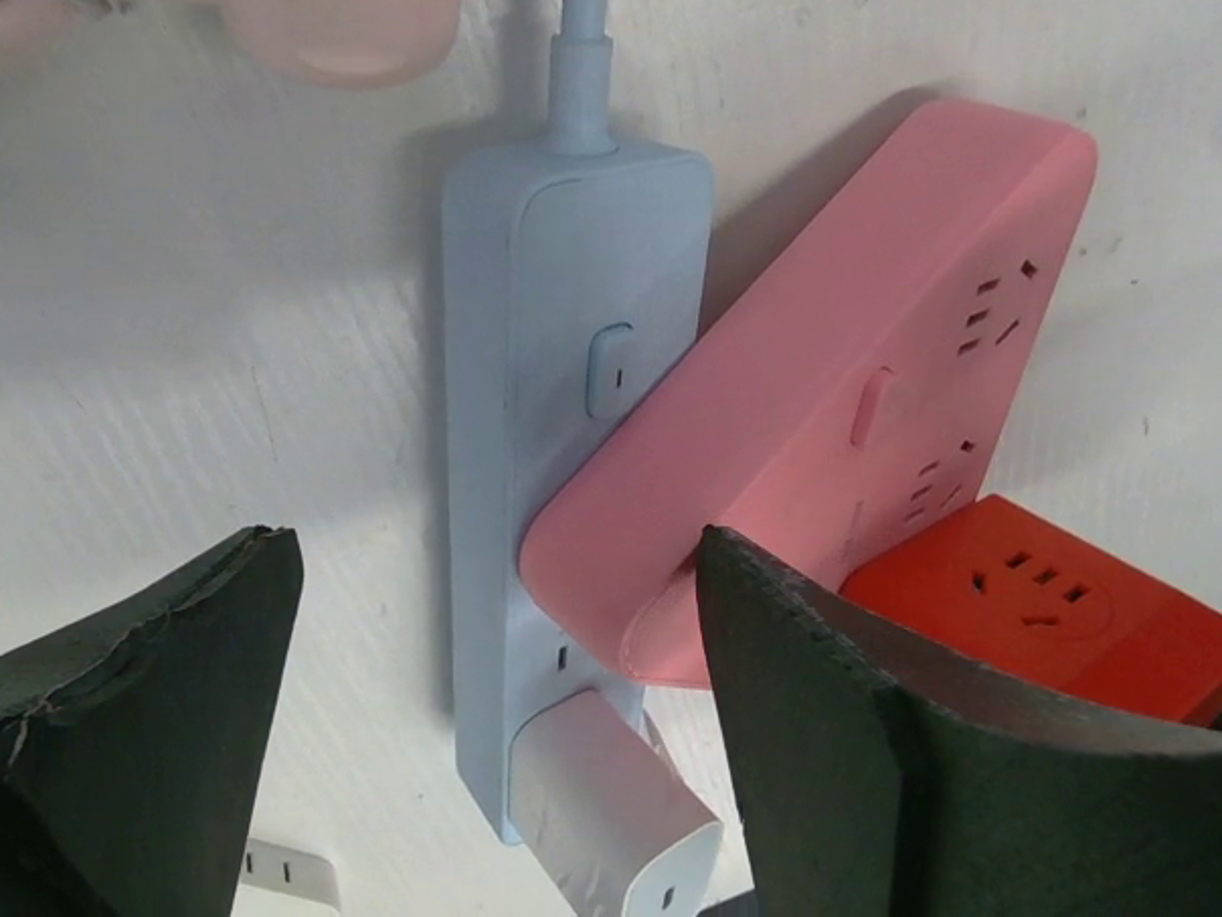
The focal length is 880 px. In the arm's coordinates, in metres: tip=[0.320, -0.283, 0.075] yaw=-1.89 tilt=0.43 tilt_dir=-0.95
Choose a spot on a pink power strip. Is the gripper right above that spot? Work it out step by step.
Pink power strip: pixel (826, 391)
Going straight down, the gripper lands at: (467, 483)
Offset right in the picture ≈ 0.058 m
Offset up in the picture ≈ 0.023 m
Picture right, in the arm's axes = (cos(yaw), sin(yaw)) = (cos(-1.89), sin(-1.89)) = (-0.314, -0.949)
Picture up, in the arm's axes = (-sin(yaw), cos(yaw)) = (0.949, -0.314)
Move = offset right * picture right + offset up * picture up = 0.058 * (-0.314, -0.949) + 0.023 * (0.949, -0.314) = (0.004, -0.062) m
Target = tip + move = (0.320, -0.283) + (0.004, -0.062) = (0.324, -0.345) m
Length of the move = sqrt(0.004^2 + (-0.062)^2) = 0.062 m
Lined up (within 0.02 m)? 0.062 >= 0.02, so no
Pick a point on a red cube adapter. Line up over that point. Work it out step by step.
Red cube adapter: pixel (1059, 604)
Going straight down, the gripper lands at: (467, 483)
Offset right in the picture ≈ 0.114 m
Offset up in the picture ≈ -0.027 m
Picture right, in the arm's axes = (cos(yaw), sin(yaw)) = (cos(-1.89), sin(-1.89)) = (-0.314, -0.949)
Picture up, in the arm's axes = (-sin(yaw), cos(yaw)) = (0.949, -0.314)
Move = offset right * picture right + offset up * picture up = 0.114 * (-0.314, -0.949) + (-0.027) * (0.949, -0.314) = (-0.061, -0.100) m
Target = tip + move = (0.320, -0.283) + (-0.061, -0.100) = (0.259, -0.383) m
Length of the move = sqrt((-0.061)^2 + (-0.100)^2) = 0.117 m
Lined up to begin with (within 0.02 m)? 0.117 >= 0.02, so no
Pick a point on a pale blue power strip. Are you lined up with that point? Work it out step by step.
Pale blue power strip: pixel (573, 411)
Going straight down, the gripper lands at: (467, 483)
Offset right in the picture ≈ 0.018 m
Offset up in the picture ≈ 0.015 m
Picture right, in the arm's axes = (cos(yaw), sin(yaw)) = (cos(-1.89), sin(-1.89)) = (-0.314, -0.949)
Picture up, in the arm's axes = (-sin(yaw), cos(yaw)) = (0.949, -0.314)
Move = offset right * picture right + offset up * picture up = 0.018 * (-0.314, -0.949) + 0.015 * (0.949, -0.314) = (0.009, -0.022) m
Target = tip + move = (0.320, -0.283) + (0.009, -0.022) = (0.329, -0.305) m
Length of the move = sqrt(0.009^2 + (-0.022)^2) = 0.024 m
Lined up (within 0.02 m)? 0.024 >= 0.02, so no
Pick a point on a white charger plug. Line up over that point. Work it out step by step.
White charger plug: pixel (624, 806)
Going straight down, the gripper lands at: (467, 483)
Offset right in the picture ≈ 0.023 m
Offset up in the picture ≈ -0.060 m
Picture right, in the arm's axes = (cos(yaw), sin(yaw)) = (cos(-1.89), sin(-1.89)) = (-0.314, -0.949)
Picture up, in the arm's axes = (-sin(yaw), cos(yaw)) = (0.949, -0.314)
Move = offset right * picture right + offset up * picture up = 0.023 * (-0.314, -0.949) + (-0.060) * (0.949, -0.314) = (-0.064, -0.003) m
Target = tip + move = (0.320, -0.283) + (-0.064, -0.003) = (0.256, -0.286) m
Length of the move = sqrt((-0.064)^2 + (-0.003)^2) = 0.064 m
Lined up to begin with (within 0.02 m)? 0.064 >= 0.02, so no
